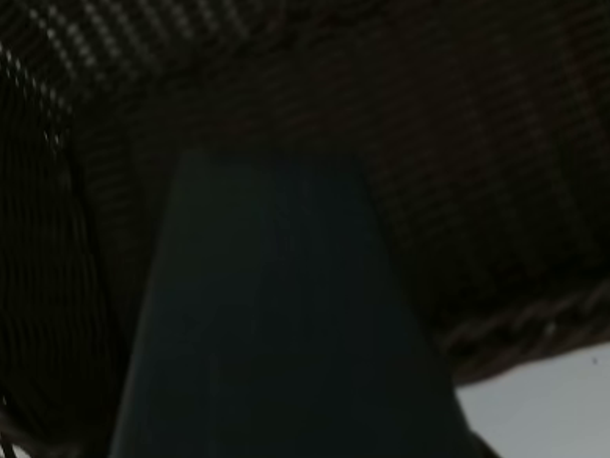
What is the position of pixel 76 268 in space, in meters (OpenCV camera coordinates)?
(-0.095, 0.017, 0.390)

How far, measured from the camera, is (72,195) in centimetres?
41.3

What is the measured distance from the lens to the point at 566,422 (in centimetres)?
38.3

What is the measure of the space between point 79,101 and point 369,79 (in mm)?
130

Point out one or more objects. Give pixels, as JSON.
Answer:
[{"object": "dark green pump bottle", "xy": [283, 388]}]

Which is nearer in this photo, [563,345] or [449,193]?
[563,345]

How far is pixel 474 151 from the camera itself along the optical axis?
40.3 cm

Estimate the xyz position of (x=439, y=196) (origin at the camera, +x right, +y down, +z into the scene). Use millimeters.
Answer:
(56, -13, 401)

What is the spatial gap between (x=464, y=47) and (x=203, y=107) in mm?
116

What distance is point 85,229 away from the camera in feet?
1.35

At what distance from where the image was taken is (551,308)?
0.968ft

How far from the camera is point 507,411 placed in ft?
1.27

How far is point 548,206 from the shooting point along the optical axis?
396mm

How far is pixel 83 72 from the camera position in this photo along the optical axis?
42.1 centimetres

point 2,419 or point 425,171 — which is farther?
point 425,171

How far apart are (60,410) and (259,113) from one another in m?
0.16

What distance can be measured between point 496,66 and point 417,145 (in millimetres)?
46

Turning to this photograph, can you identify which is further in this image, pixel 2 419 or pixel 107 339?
pixel 107 339
